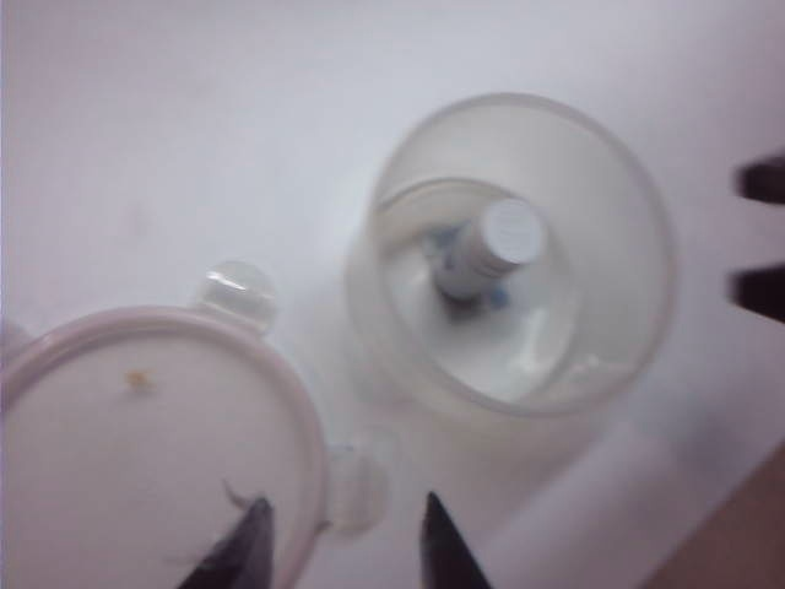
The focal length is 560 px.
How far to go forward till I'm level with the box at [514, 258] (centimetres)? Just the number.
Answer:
16.7
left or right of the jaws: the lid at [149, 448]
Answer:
left
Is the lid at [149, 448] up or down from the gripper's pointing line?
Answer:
down
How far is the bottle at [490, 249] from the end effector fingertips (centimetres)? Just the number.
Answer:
17.8
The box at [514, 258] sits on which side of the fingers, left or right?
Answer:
right
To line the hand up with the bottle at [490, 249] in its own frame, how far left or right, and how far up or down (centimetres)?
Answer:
right by 4.8 / down by 2.6
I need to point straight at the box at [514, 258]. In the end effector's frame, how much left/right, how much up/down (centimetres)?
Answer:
right by 5.9 / down by 2.9
